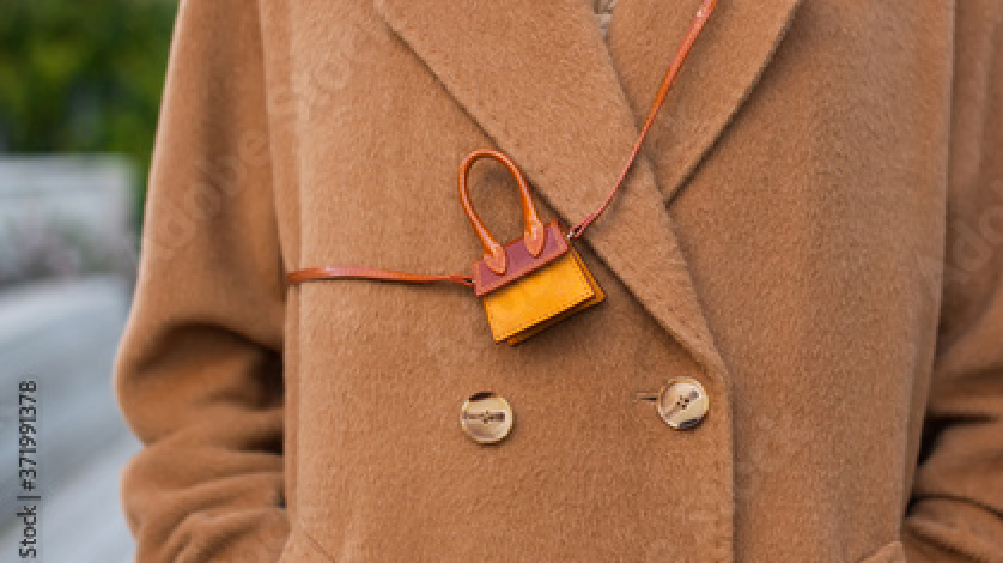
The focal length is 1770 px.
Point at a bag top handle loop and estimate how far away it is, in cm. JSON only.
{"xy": [482, 231], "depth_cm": 102.9}
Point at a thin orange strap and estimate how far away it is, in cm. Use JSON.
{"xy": [623, 176], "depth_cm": 103.5}
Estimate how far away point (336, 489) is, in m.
1.060
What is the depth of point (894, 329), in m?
1.086
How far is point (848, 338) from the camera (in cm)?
107.0
